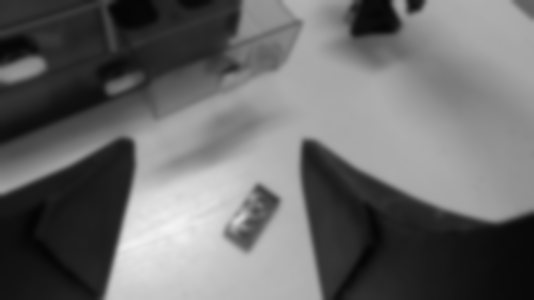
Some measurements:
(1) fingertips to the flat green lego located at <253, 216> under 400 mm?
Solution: yep
